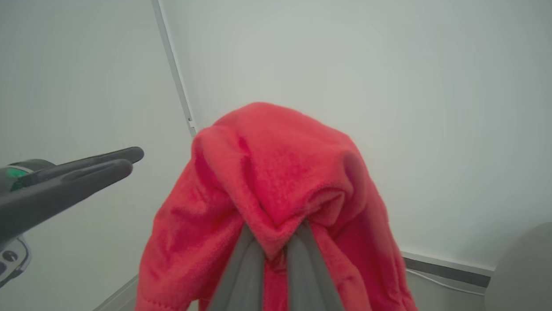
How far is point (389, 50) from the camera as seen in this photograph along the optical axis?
50.2cm

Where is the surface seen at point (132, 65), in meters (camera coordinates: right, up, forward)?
(-0.433, 0.271, 0.663)

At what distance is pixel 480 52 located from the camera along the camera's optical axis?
0.422 meters

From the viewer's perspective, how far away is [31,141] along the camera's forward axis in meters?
0.475

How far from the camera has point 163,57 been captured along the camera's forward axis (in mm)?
746

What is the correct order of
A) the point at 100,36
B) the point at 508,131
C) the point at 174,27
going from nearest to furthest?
the point at 508,131 < the point at 100,36 < the point at 174,27

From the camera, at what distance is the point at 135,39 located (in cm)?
66.7

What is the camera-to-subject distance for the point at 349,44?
54.0 centimetres

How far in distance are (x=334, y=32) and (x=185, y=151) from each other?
0.626 meters

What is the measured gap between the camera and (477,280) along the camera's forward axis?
0.558 m

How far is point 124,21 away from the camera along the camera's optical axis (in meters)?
0.638

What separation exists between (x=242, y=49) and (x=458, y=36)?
0.536m

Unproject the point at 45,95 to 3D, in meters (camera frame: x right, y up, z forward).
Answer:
(-0.545, 0.143, 0.495)

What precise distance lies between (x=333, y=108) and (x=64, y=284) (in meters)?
0.861

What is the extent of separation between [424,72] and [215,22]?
0.608 metres

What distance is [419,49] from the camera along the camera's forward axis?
0.472 meters

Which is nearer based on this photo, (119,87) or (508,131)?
(508,131)

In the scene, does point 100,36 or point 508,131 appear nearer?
point 508,131

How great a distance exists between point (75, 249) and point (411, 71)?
0.946m

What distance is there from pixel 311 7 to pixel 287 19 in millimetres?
69

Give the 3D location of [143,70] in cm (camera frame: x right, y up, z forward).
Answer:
(-41.5, 26.7, 69.1)

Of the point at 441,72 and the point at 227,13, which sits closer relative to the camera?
the point at 441,72

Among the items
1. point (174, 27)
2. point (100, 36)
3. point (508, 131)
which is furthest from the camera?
point (174, 27)
